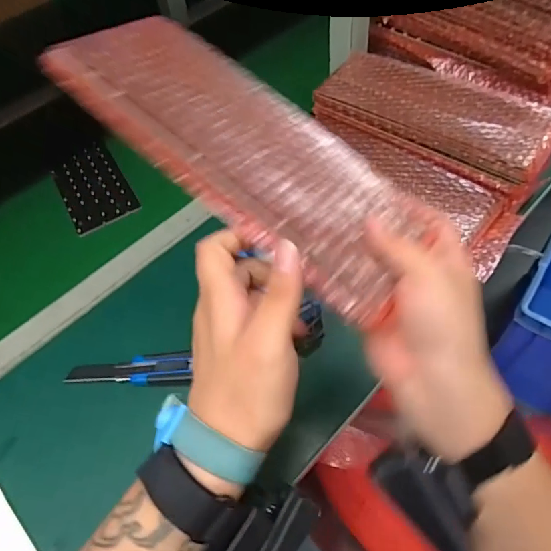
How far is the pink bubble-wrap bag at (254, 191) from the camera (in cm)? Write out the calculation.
Endpoints: (53, 45), (382, 308)
True size ~ 29.5 cm
Size in pixels = sqrt((382 - 53)**2 + (308 - 45)**2) = 421 px
Focal length ~ 440 px
Depth = focal length * true size / size in pixels = 440 * 29.5 / 421 = 30.8 cm
